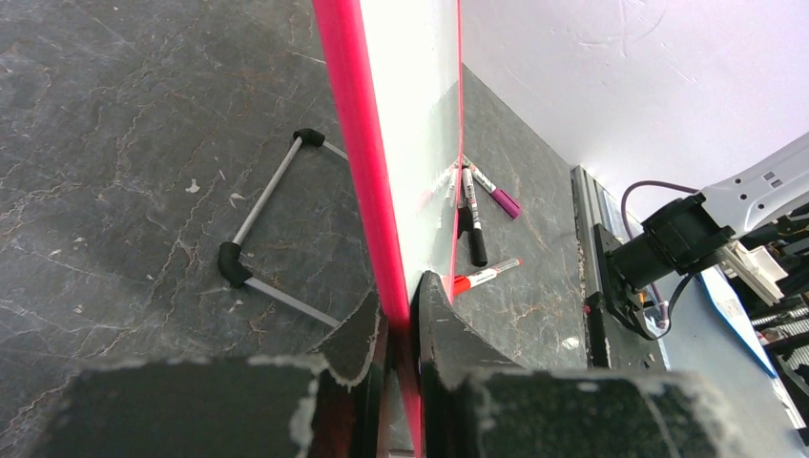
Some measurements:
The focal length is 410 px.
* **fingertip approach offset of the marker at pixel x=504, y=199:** 10.0 inches
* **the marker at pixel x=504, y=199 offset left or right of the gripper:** Right by 4.4 inches
